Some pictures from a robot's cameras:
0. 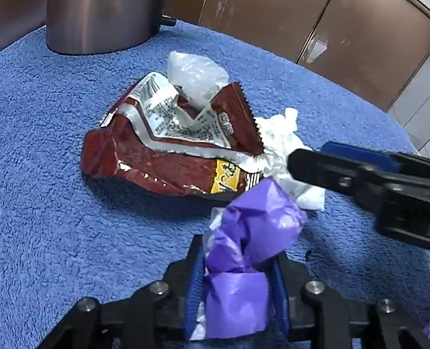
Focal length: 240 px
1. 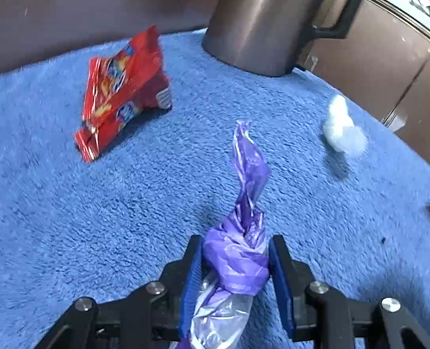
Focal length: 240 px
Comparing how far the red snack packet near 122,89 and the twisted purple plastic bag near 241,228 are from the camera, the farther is the red snack packet.
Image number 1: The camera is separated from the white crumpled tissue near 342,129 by 9 inches.
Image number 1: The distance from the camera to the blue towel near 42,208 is 5 inches.
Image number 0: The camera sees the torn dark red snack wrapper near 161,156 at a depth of 5 inches.
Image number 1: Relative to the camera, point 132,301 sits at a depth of 3 inches.
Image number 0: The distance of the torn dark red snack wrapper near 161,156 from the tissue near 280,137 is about 3 inches.
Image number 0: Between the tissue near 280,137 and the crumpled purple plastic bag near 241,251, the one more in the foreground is the crumpled purple plastic bag.
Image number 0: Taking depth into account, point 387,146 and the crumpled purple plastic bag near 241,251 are 10 inches apart.
